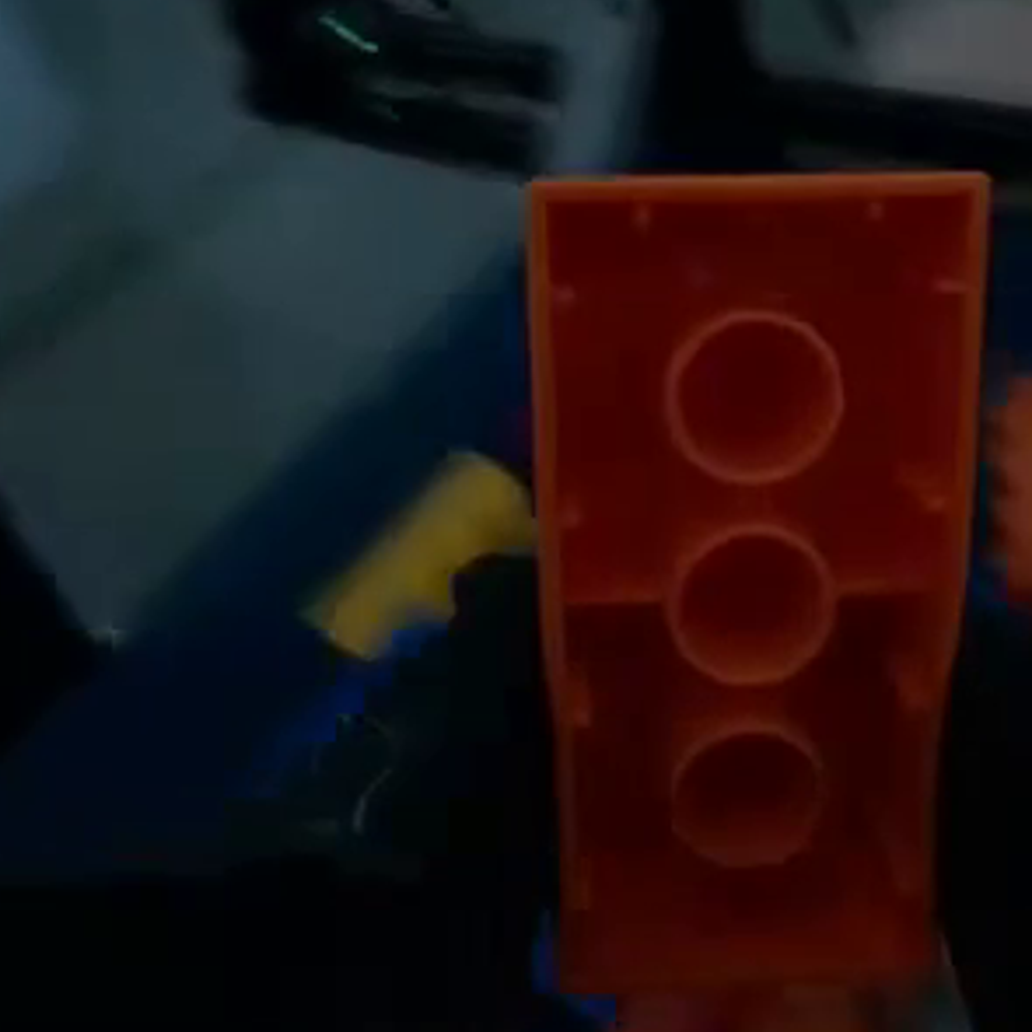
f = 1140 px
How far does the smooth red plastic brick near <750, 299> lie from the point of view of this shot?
8.4cm
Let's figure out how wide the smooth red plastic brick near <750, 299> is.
3.2cm
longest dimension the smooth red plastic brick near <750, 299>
6.2cm
